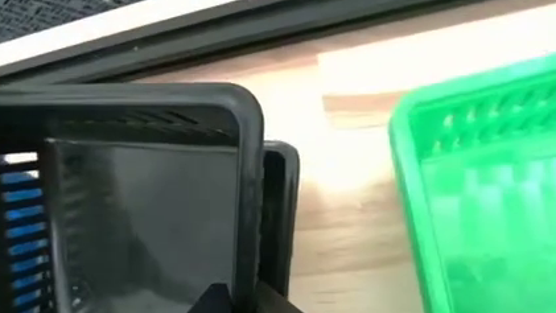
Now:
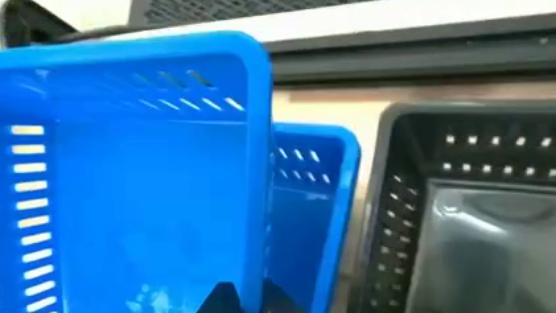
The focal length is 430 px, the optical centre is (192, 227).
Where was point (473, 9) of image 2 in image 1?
[110, 32]
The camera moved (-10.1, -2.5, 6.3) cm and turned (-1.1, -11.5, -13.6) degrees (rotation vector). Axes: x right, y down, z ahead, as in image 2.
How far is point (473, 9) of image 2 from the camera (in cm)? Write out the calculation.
Same point in image 1: (110, 32)
Lens distortion: small
With the camera's turn undone = (110, 32) rotated by (1.1, 11.5, 13.6) degrees = (245, 20)
Disparity in x = 245 - 473 = -228 px
Pixels from centre = 245 - 192 = 53 px
Depth = (focal length * move right - pixels from centre * move ahead) / disparity = (430 * (-10.1) - 53 * 6.3) / (-228) = (-4343 - 333.9) / (-228) = -4676.9 / (-228) = 20.5 cm
